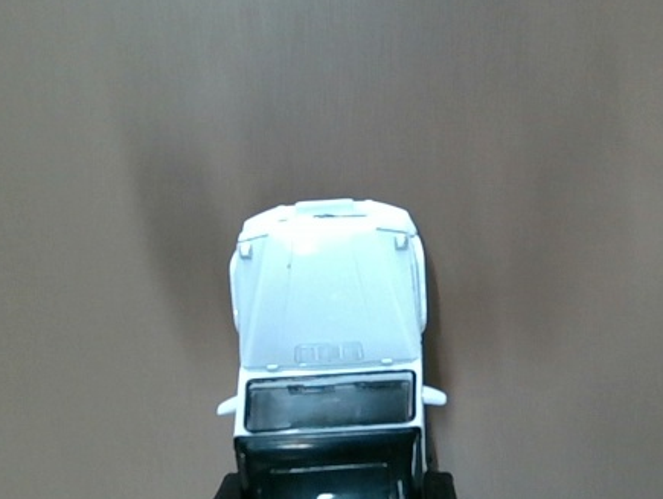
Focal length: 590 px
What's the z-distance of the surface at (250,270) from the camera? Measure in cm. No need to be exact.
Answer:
16
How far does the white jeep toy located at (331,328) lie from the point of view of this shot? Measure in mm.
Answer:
150
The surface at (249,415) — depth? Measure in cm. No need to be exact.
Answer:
14
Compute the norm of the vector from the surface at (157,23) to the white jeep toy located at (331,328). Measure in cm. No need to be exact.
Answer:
10
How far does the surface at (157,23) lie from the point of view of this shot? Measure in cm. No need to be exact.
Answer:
17
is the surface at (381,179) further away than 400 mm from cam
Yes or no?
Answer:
no
